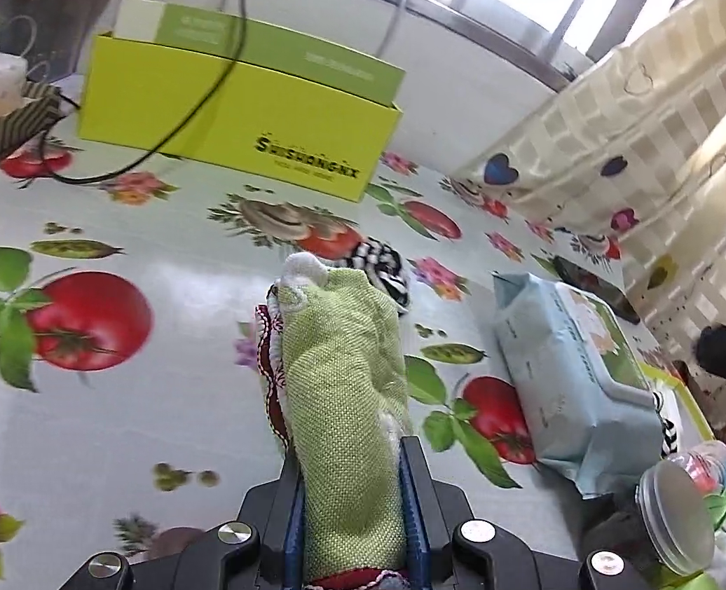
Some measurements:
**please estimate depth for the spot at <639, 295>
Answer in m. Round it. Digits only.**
0.67

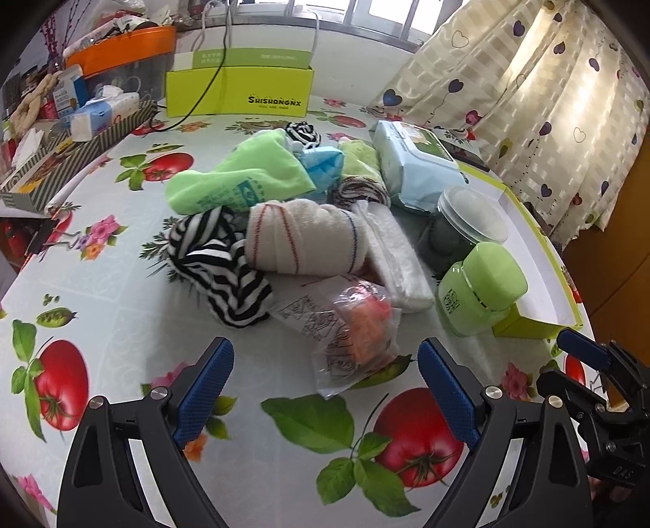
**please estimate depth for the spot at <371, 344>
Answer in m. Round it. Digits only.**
0.13

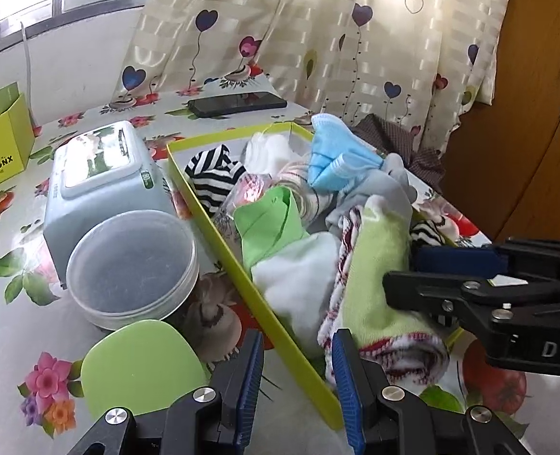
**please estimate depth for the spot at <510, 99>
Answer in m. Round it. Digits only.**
0.63

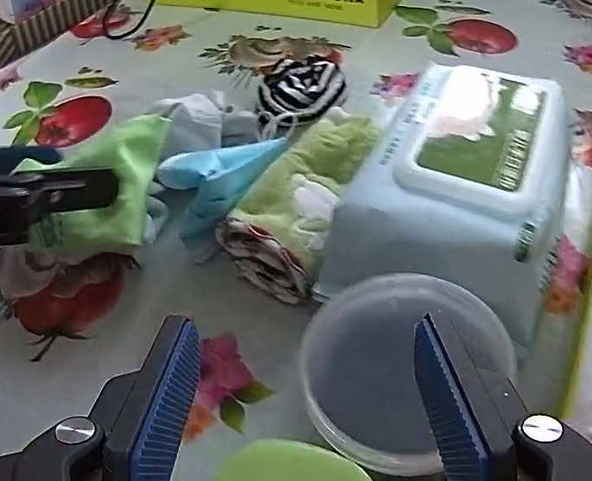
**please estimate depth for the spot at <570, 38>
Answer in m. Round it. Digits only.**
0.42

